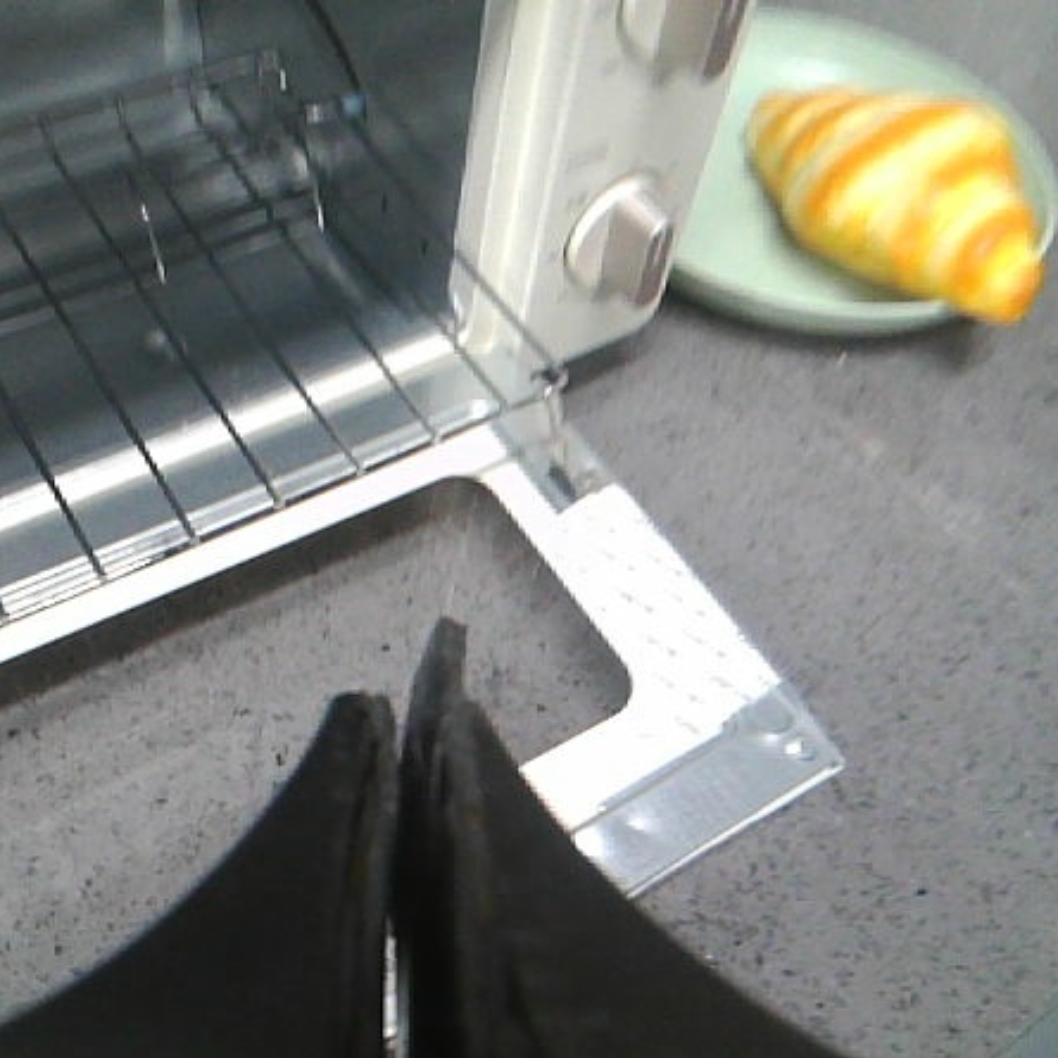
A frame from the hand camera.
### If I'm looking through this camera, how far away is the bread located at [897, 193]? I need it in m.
0.414 metres.

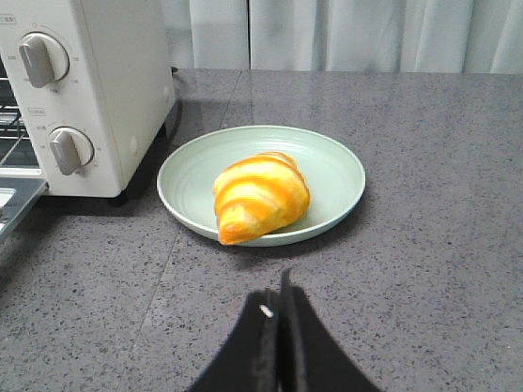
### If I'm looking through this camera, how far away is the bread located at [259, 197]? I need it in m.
0.357 metres.

